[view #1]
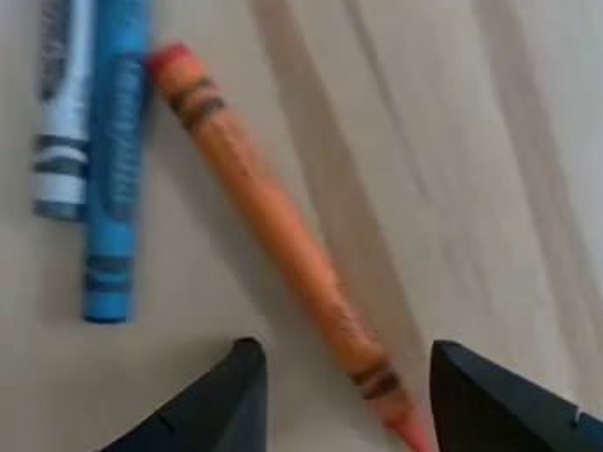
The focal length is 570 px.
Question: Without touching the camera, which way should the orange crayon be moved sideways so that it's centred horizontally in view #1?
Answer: right

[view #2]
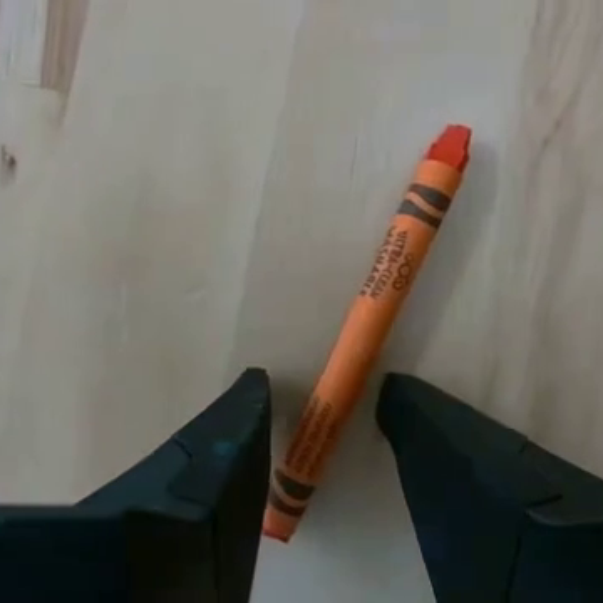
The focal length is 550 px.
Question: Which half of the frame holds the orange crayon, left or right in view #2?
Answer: right

